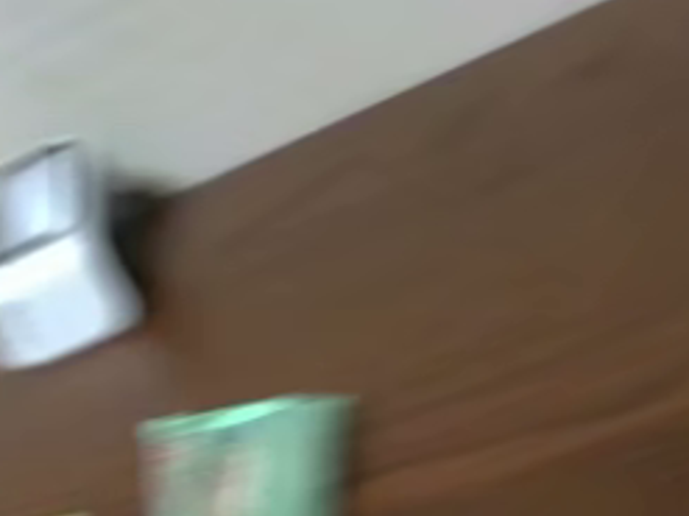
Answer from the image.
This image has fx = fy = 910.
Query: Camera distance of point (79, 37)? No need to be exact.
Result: 57 cm.
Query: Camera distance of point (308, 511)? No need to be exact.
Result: 32 cm.
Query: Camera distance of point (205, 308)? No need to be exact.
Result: 49 cm.
